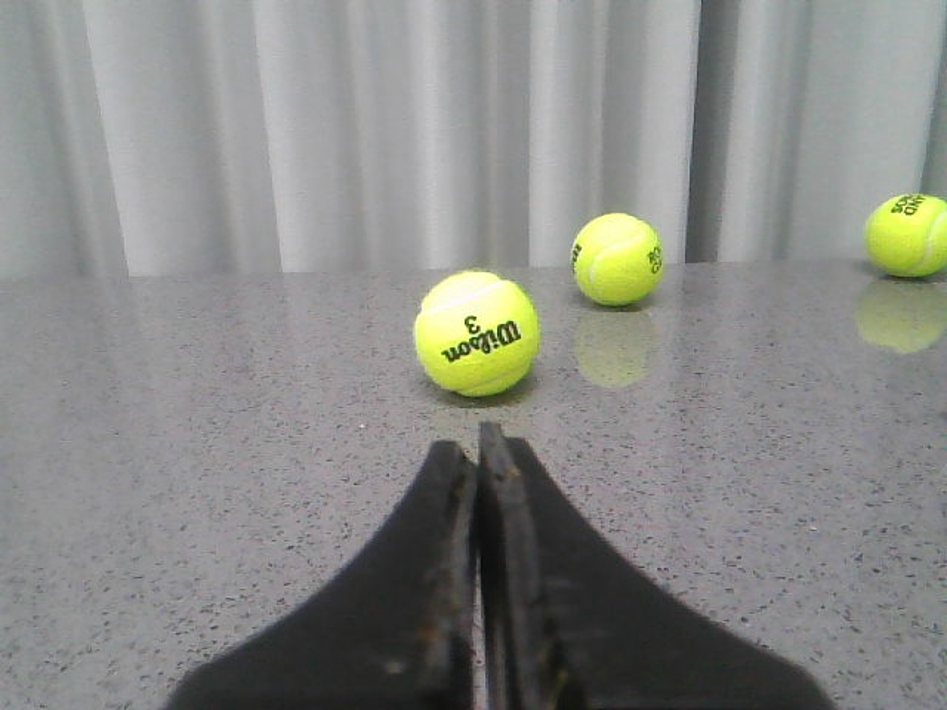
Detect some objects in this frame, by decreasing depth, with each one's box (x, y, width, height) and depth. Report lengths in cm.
- yellow tennis ball: [866, 194, 81, 83], 56.4 cm
- yellow tennis ball: [571, 213, 92, 93], 51.1 cm
- yellow tennis ball: [414, 271, 126, 125], 37.3 cm

